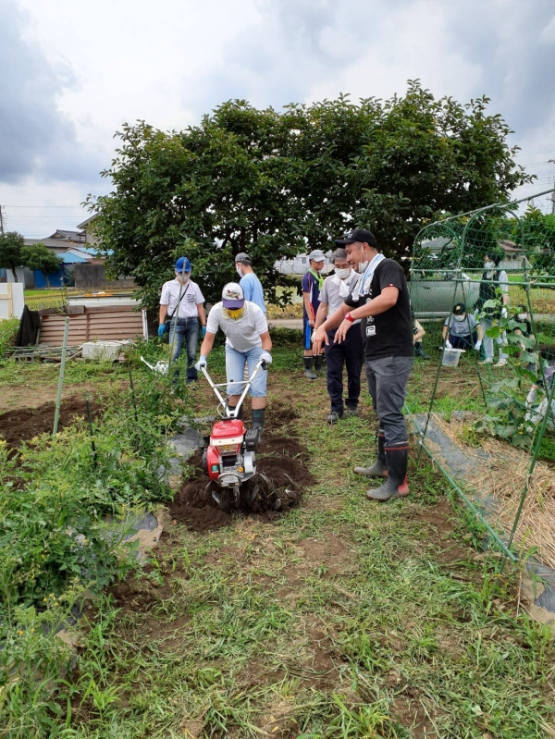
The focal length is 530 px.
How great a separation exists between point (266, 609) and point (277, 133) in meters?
8.66

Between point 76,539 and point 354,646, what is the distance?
1470 mm

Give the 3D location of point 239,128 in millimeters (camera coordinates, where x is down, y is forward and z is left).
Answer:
(-4350, 9500, 692)

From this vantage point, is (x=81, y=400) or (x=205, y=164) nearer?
(x=81, y=400)

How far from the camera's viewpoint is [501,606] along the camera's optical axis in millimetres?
2520

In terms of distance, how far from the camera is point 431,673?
2148 millimetres

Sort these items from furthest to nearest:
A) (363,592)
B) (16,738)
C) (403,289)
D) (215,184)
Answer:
(215,184) > (403,289) > (363,592) > (16,738)

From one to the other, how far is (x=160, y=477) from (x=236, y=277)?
225 inches

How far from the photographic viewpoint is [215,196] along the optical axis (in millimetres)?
8789

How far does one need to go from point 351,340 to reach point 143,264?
4.99 meters

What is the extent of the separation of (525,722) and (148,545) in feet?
6.83

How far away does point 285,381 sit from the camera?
25.5ft

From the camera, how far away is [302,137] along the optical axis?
9242 millimetres

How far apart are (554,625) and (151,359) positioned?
4459mm

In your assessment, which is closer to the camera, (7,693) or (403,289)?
(7,693)

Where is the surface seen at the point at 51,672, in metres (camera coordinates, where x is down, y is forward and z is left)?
(1.15, 2.00, 0.86)

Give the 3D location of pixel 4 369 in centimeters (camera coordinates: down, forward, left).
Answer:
(0, 899, 466)

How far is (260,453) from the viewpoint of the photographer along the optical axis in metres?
4.69

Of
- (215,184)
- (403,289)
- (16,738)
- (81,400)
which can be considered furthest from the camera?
(215,184)

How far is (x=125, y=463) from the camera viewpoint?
11.1ft

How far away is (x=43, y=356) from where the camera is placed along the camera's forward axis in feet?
31.6

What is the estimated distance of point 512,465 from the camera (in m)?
3.82
